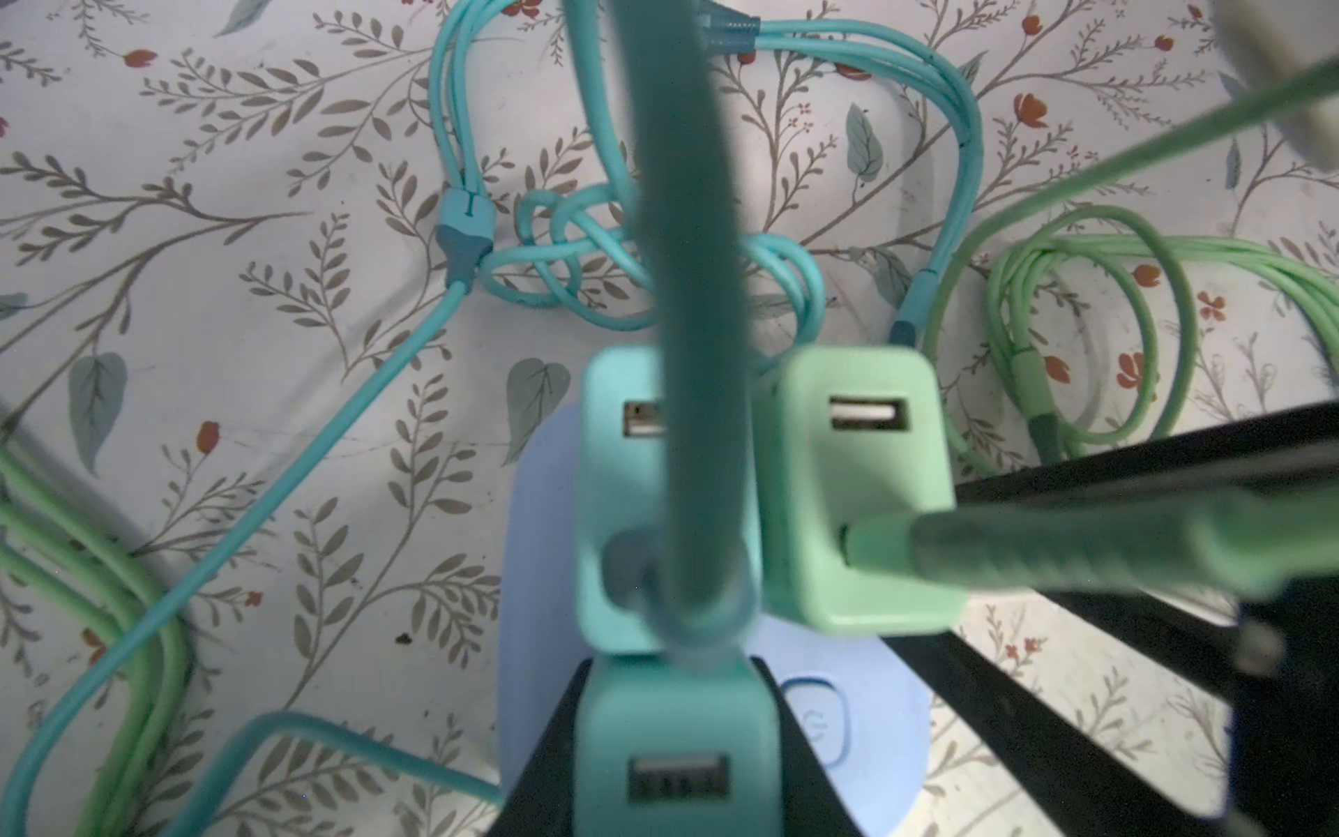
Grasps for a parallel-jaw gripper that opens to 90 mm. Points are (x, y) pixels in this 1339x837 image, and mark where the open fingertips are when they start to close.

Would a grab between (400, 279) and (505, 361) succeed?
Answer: Yes

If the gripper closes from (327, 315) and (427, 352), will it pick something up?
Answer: No

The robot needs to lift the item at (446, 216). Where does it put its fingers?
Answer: [[411, 304], [508, 343]]

